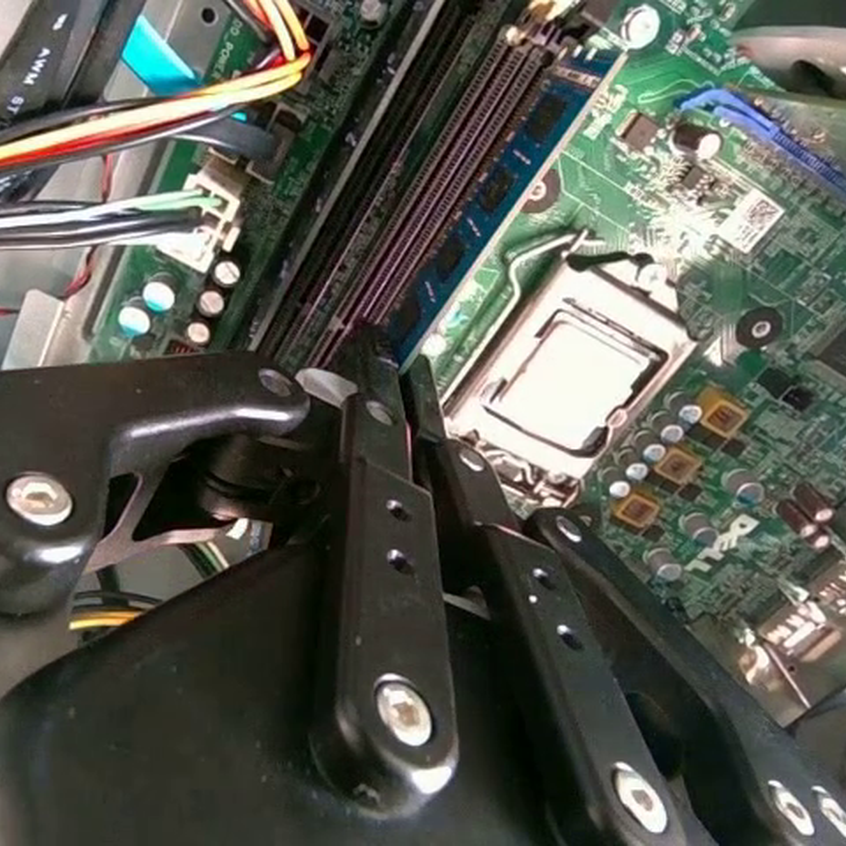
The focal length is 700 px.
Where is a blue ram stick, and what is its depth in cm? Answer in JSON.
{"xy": [571, 83], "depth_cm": 14.2}
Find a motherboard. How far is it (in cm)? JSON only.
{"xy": [626, 242], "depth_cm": 17.3}
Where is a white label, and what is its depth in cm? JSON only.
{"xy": [748, 224], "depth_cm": 17.0}
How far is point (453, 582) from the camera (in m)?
0.108
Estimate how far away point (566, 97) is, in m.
0.142
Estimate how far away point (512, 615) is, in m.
0.088
